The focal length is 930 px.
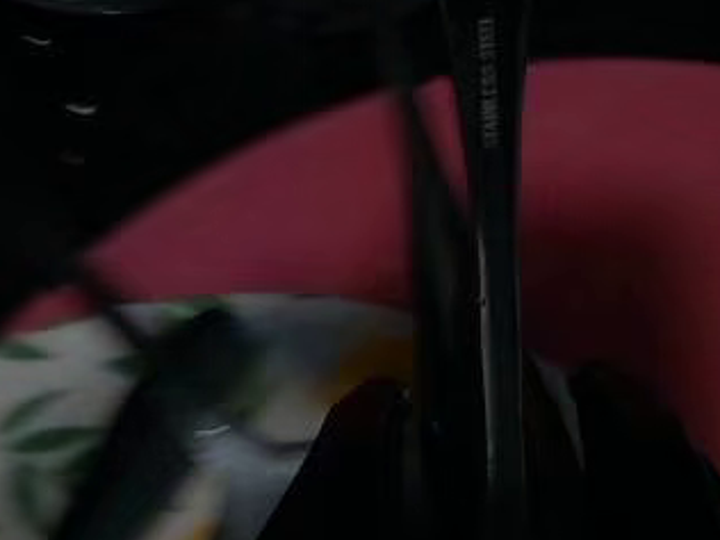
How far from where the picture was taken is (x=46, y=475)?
139 millimetres

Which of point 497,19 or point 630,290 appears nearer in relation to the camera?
point 497,19

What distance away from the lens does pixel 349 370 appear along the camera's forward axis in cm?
12.9

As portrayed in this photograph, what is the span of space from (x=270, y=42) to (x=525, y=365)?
13.5cm

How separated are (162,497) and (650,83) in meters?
0.102

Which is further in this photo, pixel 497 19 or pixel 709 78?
pixel 709 78

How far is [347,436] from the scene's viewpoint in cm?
9.2

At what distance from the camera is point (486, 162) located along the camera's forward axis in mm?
99

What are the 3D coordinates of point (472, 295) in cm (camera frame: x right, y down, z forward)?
(1.2, 0.3, 9.9)

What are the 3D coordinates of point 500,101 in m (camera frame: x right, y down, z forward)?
(0.015, -0.018, 0.097)

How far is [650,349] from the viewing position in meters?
0.136

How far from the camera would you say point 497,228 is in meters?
0.098

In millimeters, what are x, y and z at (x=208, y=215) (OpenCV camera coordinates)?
(-25, -9, 155)

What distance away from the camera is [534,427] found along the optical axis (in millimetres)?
93

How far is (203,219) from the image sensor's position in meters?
0.156

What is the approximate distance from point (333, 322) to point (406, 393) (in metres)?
0.030

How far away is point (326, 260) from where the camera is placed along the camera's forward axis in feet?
0.464

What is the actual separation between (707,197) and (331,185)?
60mm

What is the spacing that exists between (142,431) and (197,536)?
0.017 m

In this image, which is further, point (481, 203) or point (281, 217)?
point (281, 217)

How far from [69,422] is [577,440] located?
0.082 meters
